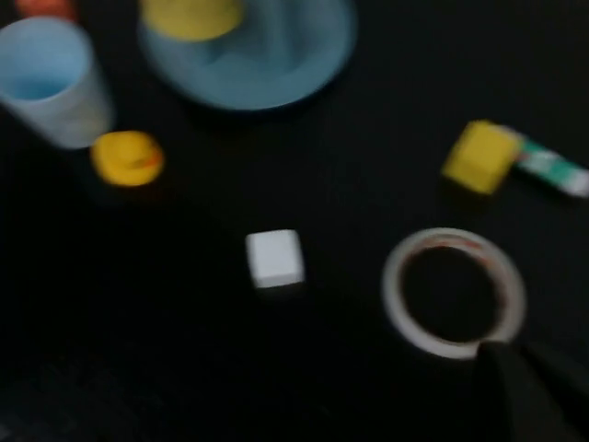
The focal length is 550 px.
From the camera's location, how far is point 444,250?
1.487ft

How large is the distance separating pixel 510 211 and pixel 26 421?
0.412m

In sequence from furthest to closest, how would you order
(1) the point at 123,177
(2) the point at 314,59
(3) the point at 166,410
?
(2) the point at 314,59, (1) the point at 123,177, (3) the point at 166,410

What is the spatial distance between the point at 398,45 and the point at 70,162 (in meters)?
0.325

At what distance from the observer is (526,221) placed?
462mm

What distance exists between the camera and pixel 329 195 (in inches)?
18.77

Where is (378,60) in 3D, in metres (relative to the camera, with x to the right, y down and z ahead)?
(0.088, -0.160, 0.534)

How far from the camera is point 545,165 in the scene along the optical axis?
1.559 ft

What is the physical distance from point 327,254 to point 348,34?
0.742ft

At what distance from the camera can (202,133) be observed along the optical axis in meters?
0.504

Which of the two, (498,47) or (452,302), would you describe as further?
(498,47)

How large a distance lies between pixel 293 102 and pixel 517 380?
44.4cm

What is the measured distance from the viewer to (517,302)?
1.368ft

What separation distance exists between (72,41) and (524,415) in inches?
17.20

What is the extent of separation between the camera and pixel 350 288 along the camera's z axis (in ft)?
1.456

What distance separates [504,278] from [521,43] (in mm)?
249

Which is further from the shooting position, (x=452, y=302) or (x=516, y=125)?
(x=516, y=125)

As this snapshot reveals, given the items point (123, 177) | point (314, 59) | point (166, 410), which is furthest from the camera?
point (314, 59)

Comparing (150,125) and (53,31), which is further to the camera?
(150,125)

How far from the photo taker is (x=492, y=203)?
47.0cm

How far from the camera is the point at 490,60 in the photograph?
533 millimetres

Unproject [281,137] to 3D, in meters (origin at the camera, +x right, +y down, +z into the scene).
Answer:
(-0.005, -0.081, 0.501)

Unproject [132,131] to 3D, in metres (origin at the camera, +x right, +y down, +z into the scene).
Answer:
(-0.141, -0.087, 0.507)
